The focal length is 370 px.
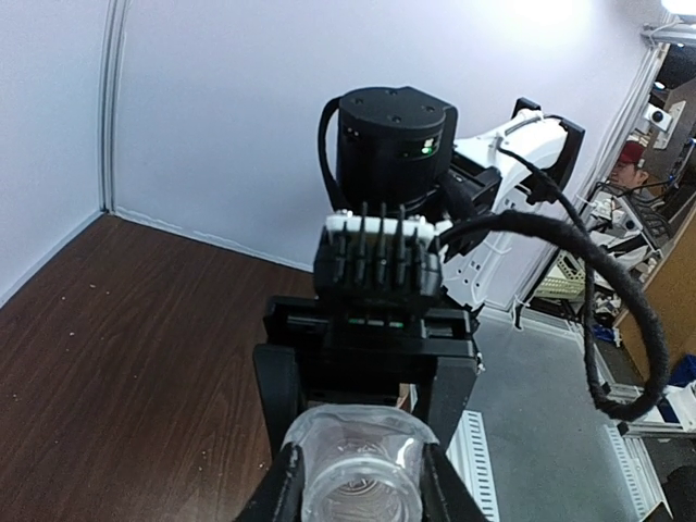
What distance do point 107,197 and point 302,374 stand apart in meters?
0.798

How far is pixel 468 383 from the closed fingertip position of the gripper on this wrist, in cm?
7.5

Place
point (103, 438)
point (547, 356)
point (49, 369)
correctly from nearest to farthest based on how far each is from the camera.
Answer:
point (103, 438) < point (49, 369) < point (547, 356)

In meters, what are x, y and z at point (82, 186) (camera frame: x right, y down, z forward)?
(-0.584, -0.182, 0.612)

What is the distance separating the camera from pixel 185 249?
67.9 centimetres

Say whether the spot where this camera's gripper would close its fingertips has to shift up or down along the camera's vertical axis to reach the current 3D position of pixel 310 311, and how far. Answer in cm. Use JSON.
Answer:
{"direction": "up", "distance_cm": 3.4}

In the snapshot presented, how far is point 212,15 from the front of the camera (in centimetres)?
51.7

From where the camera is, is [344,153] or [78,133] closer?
[344,153]

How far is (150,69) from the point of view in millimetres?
568

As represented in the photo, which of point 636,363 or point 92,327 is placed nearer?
point 92,327

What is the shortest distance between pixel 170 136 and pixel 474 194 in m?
0.649

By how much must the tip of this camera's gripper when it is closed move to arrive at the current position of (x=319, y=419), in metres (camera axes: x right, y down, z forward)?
(-0.012, -0.013, 0.002)

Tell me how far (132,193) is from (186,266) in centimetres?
26.8

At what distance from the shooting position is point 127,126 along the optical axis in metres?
0.633

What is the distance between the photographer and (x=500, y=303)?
840 mm

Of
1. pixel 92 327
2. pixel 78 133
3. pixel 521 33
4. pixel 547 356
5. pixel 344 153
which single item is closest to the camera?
pixel 344 153

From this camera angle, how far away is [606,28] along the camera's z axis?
0.474 m

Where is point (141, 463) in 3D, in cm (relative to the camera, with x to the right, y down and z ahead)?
(-25.5, 22.7, 34.1)

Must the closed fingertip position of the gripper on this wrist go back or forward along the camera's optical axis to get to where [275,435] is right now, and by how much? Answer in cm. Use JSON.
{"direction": "forward", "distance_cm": 4.9}

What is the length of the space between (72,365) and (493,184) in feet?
1.843

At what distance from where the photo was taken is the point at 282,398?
14.7 cm

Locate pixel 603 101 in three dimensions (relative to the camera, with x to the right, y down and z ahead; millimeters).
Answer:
(483, -336, 556)

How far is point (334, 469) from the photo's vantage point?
0.077m

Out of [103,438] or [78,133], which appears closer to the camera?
[103,438]

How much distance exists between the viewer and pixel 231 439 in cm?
41.3

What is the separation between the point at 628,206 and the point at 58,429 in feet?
3.271

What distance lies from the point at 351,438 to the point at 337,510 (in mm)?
20
